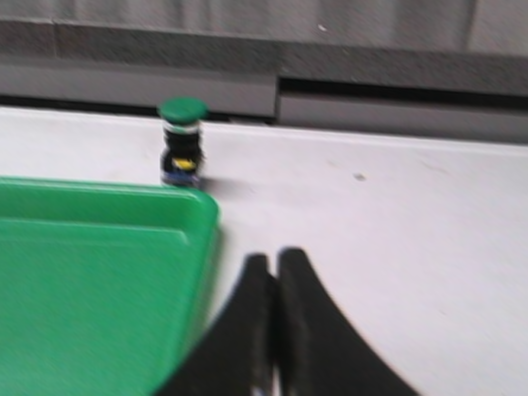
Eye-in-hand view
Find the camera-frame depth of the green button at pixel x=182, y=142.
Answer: Close to 0.46 meters.
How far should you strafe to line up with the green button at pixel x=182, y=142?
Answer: It's 0.07 meters to the left.
